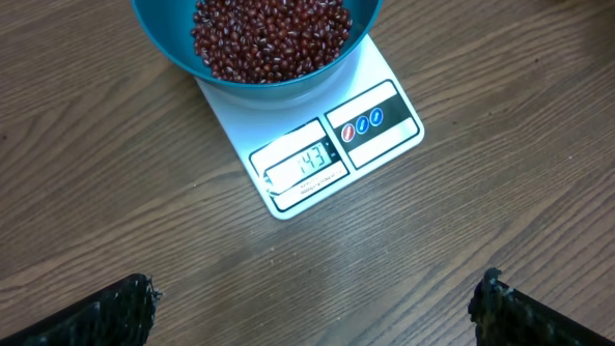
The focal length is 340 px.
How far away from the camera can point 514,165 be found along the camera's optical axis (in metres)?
0.304

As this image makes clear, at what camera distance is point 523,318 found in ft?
0.245

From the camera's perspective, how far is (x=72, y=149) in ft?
1.004

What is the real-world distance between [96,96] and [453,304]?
37.0cm

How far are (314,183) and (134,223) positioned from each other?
16.0 cm

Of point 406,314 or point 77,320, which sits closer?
point 77,320

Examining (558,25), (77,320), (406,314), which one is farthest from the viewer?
(558,25)

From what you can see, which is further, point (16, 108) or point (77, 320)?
point (16, 108)

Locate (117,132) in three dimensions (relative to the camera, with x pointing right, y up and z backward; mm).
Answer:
(-172, 37, -309)

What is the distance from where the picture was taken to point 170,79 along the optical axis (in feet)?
1.044

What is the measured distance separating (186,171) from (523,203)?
0.306 meters

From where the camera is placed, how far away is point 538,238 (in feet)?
0.960

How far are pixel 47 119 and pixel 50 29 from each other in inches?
3.56

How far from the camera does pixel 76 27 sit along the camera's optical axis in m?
0.328

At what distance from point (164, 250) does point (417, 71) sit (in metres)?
0.282

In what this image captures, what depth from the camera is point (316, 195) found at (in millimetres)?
284

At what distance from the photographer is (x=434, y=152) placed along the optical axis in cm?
30.6

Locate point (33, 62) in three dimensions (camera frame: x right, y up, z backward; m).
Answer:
(-0.256, 0.103, -0.321)

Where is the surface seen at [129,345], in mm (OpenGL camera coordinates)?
(-46, -44, -87)

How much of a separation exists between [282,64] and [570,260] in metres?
0.302

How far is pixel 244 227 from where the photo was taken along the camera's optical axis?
0.965ft

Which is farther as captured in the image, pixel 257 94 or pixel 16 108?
pixel 16 108

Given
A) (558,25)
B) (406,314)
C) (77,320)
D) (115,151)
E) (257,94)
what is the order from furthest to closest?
(558,25)
(115,151)
(406,314)
(257,94)
(77,320)
